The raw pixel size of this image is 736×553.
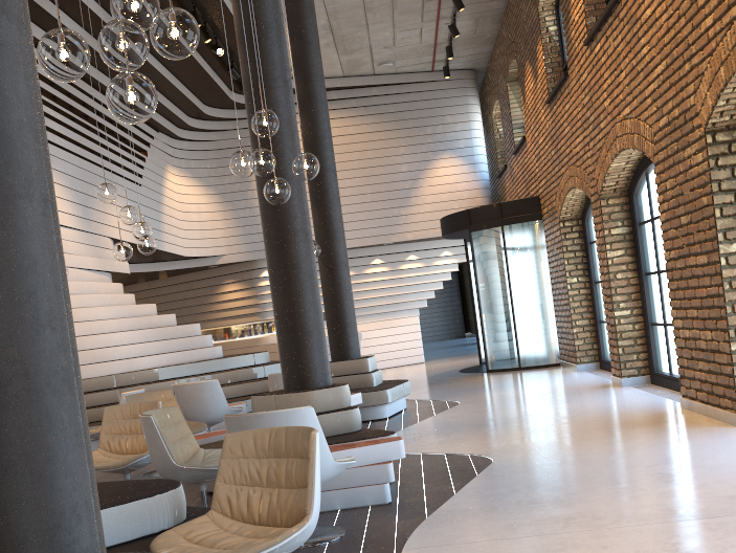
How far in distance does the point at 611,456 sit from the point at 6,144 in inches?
219

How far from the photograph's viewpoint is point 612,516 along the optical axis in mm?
4739

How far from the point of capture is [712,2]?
6.72 meters

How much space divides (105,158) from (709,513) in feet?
37.8

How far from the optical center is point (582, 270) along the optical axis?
13739 mm

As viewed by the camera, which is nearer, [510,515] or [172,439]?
[510,515]

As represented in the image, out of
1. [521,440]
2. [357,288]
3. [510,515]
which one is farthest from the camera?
[357,288]

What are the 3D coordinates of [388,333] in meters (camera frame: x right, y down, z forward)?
(0.47, 1.31, 21.08)

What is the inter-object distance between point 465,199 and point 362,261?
2.55 meters

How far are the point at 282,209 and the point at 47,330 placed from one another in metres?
5.31

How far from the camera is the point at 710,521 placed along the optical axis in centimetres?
444

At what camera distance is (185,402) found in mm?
9624

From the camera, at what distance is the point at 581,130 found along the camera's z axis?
1150 centimetres

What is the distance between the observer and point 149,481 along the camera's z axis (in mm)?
4240

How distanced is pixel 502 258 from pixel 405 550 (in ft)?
36.9

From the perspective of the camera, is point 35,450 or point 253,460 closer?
point 35,450

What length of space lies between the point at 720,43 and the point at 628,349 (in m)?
4.89

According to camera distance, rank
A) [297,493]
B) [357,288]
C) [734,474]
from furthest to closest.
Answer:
[357,288] → [734,474] → [297,493]

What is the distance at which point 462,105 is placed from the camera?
793 inches

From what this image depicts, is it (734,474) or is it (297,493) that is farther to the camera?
(734,474)

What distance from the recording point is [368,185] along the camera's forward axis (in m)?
19.7

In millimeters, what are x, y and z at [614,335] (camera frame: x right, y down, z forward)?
(2862, 703, 10987)

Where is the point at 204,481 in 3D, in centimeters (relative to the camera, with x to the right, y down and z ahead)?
(-105, 132, 580)
